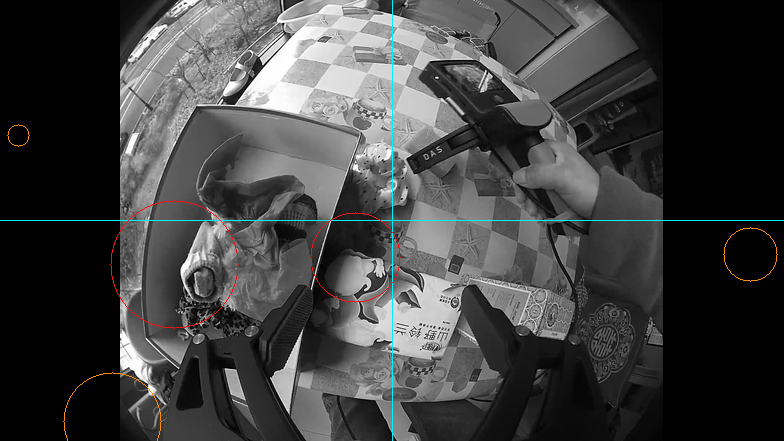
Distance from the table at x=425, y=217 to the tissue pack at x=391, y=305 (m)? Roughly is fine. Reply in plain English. 0.13 meters or so.
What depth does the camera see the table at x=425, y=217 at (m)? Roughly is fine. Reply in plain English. 0.28 meters, roughly.
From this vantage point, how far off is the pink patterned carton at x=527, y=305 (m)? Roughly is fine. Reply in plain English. Looks like 0.15 meters.
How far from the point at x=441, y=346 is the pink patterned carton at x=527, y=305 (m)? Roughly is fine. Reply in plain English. I'd say 0.10 meters.
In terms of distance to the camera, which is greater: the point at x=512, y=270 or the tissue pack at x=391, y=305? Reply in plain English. That would be the point at x=512, y=270.
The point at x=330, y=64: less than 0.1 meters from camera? No.
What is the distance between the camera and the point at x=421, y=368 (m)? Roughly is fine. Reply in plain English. Somewhere near 0.26 meters.
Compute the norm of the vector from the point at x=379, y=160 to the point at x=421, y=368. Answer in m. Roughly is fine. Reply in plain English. Estimated: 0.29 meters.
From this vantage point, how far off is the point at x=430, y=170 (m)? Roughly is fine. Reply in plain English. 0.28 meters.
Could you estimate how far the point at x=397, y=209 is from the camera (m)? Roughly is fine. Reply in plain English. It's about 0.27 meters away.
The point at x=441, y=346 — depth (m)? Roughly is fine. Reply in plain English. Approximately 0.20 meters.
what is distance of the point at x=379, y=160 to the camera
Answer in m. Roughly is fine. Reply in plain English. Its depth is about 0.21 meters.
